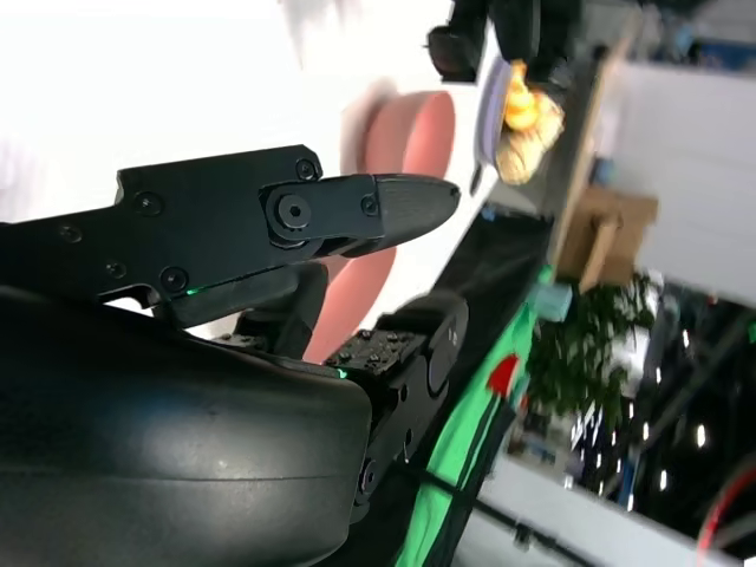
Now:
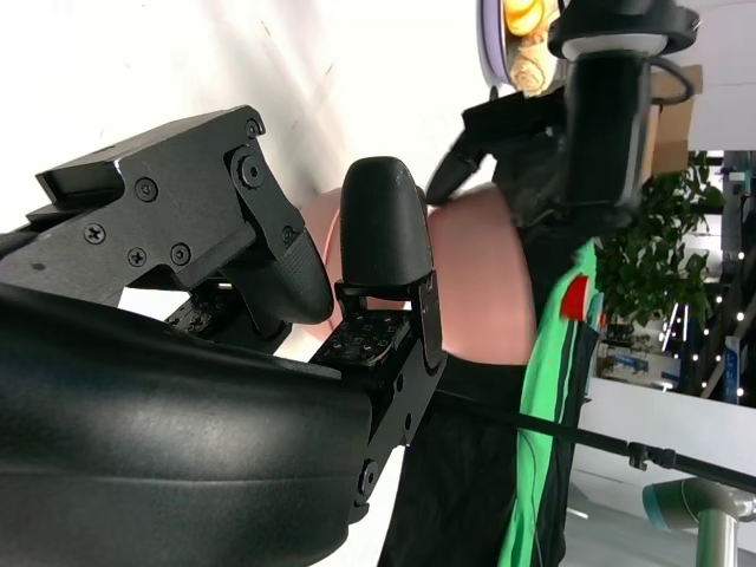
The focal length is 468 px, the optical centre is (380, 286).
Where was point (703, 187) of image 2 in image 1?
[640, 308]
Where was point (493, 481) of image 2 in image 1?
[383, 530]
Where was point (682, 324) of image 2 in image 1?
[593, 429]
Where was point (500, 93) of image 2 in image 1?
[484, 173]
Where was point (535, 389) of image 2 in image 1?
[446, 450]
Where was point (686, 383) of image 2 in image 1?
[585, 484]
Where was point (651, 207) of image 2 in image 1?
[591, 311]
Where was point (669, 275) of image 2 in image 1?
[592, 379]
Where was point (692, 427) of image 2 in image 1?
[579, 525]
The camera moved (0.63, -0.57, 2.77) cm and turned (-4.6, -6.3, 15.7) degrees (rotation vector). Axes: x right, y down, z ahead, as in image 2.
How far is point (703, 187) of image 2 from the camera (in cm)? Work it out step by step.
Same point in image 1: (640, 308)
Lens distortion: small
Corrected for the turn = (640, 308) rotated by (4.6, 6.3, -15.7) degrees = (704, 187)
Disparity in x = 704 - 703 = 1 px, too small to triangulate
Depth by eye ~ 289.2 cm
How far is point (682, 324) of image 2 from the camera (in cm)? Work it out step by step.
Same point in image 1: (593, 429)
Lens distortion: small
Corrected for the turn = (593, 429) rotated by (4.6, 6.3, -15.7) degrees = (682, 324)
Disparity in x = 682 - 682 = 0 px, too small to triangulate
Depth by eye ~ 393.3 cm
